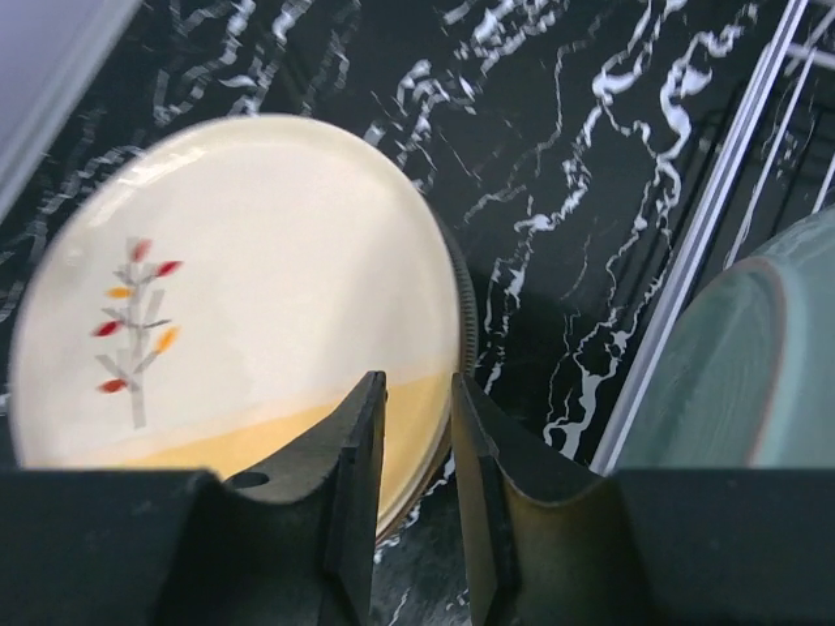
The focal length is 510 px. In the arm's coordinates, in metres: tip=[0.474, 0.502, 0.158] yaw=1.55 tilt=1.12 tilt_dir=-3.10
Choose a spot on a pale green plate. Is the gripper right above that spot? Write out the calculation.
Pale green plate: at (762, 365)
Going straight down, the gripper lands at: (434, 399)
Gap right in the image ≈ 0.086 m
Gap up in the image ≈ 0.000 m
Image right, in the arm's axes = (cos(yaw), sin(yaw)) = (cos(1.55), sin(1.55)) = (0.021, 1.000)
Image up, in the arm's axes = (-sin(yaw), cos(yaw)) = (-1.000, 0.021)
Move = gap right × image right + gap up × image up = 0.086 × (0.021, 1.000) + 0.000 × (-1.000, 0.021) = (0.002, 0.086) m
Goal = tip + move = (0.474, 0.502) + (0.002, 0.086) = (0.476, 0.588) m
Distance to move = √(0.002² + 0.086²) = 0.086 m
Lined up (within 0.02 m)? 0.086 ≥ 0.02, so no
